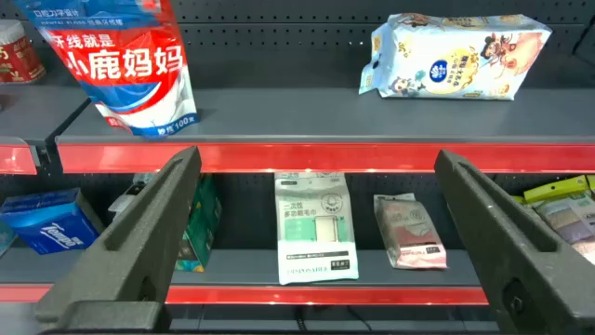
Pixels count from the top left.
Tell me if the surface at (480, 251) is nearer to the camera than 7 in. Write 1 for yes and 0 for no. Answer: 1
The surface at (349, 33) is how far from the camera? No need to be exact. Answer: ~24 in
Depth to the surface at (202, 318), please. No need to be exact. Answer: ~39 in
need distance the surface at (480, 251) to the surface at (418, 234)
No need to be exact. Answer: ~26 in
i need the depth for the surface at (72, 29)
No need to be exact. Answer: ~13 in
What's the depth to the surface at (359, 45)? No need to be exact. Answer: ~24 in
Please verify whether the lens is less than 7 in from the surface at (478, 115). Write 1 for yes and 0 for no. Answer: 0
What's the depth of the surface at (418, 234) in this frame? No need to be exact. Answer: ~28 in
